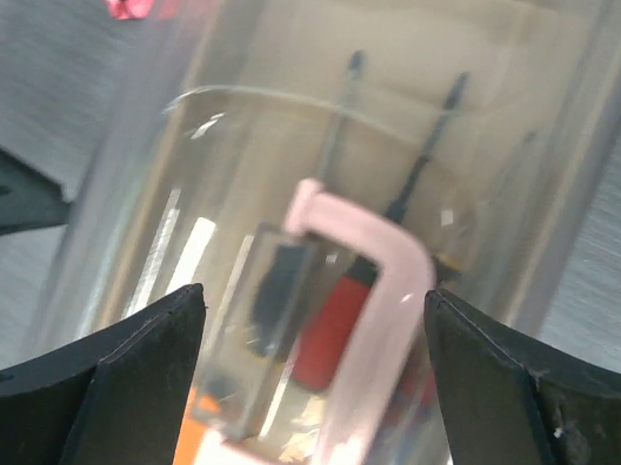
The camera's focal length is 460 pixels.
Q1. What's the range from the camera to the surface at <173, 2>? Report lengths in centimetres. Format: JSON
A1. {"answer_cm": 19.8}

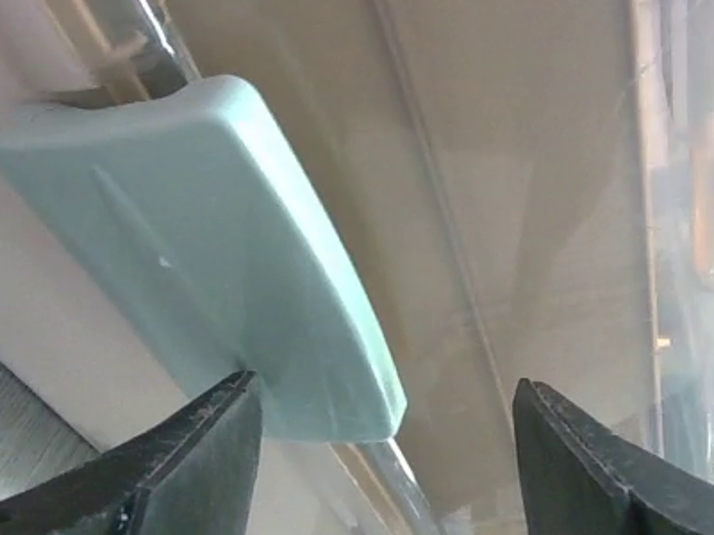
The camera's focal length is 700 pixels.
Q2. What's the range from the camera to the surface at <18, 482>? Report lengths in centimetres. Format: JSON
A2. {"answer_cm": 22.0}

